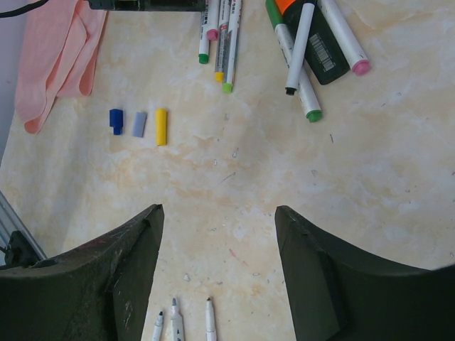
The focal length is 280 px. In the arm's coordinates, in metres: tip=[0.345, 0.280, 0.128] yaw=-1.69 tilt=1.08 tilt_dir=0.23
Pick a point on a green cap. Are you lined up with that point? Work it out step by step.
Green cap: at (275, 17)
Spot straight below the gripper: (290, 207)
Offset right in the image ≈ -0.003 m
Offset up in the image ≈ 0.169 m
Image right, in the arm's axes = (cos(yaw), sin(yaw)) = (cos(-1.69), sin(-1.69)) = (-0.119, -0.993)
Image up, in the arm's axes = (-sin(yaw), cos(yaw)) = (0.993, -0.119)
Move = offset right × image right + offset up × image up = -0.003 × (-0.119, -0.993) + 0.169 × (0.993, -0.119) = (0.168, -0.017) m
New position = tip + move = (0.345, 0.280) + (0.168, -0.017) = (0.513, 0.263) m
Length of the move = √(0.168² + (-0.017)²) = 0.169 m
Lined up (within 0.02 m)? 0.169 ≥ 0.02, so no
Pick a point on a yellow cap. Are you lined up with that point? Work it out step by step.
Yellow cap: at (161, 114)
Spot straight below the gripper: (290, 207)
Offset right in the image ≈ -0.145 m
Offset up in the image ≈ 0.104 m
Image right, in the arm's axes = (cos(yaw), sin(yaw)) = (cos(-1.69), sin(-1.69)) = (-0.119, -0.993)
Image up, in the arm's axes = (-sin(yaw), cos(yaw)) = (0.993, -0.119)
Move = offset right × image right + offset up × image up = -0.145 × (-0.119, -0.993) + 0.104 × (0.993, -0.119) = (0.121, 0.132) m
New position = tip + move = (0.345, 0.280) + (0.121, 0.132) = (0.466, 0.412) m
Length of the move = √(0.121² + 0.132²) = 0.179 m
Lined up (within 0.02 m)? 0.179 ≥ 0.02, so no
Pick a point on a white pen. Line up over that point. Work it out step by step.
White pen: at (209, 310)
Spot straight below the gripper: (290, 207)
Offset right in the image ≈ -0.085 m
Offset up in the image ≈ -0.105 m
Image right, in the arm's axes = (cos(yaw), sin(yaw)) = (cos(-1.69), sin(-1.69)) = (-0.119, -0.993)
Image up, in the arm's axes = (-sin(yaw), cos(yaw)) = (0.993, -0.119)
Move = offset right × image right + offset up × image up = -0.085 × (-0.119, -0.993) + (-0.105) × (0.993, -0.119) = (-0.094, 0.097) m
New position = tip + move = (0.345, 0.280) + (-0.094, 0.097) = (0.251, 0.377) m
Length of the move = √((-0.094)² + 0.097²) = 0.135 m
Lined up before the move (within 0.02 m)? 0.135 ≥ 0.02, so no
